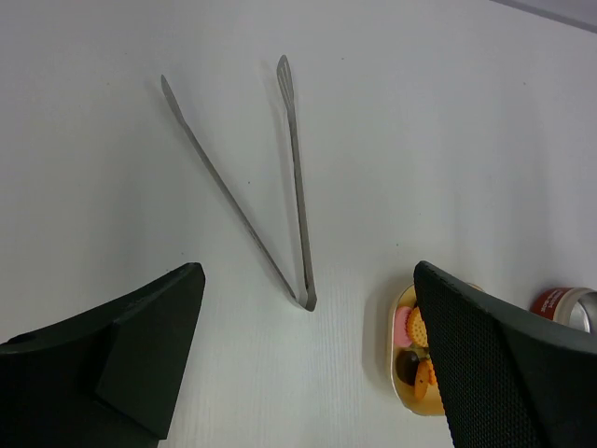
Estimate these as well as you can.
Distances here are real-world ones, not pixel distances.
measured distance the point at (169,118) to the point at (194,49): 8 cm
distance camera to the point at (87,41): 36 cm
measured depth of the point at (170,434): 33 cm
the point at (169,118) camera range: 37 cm
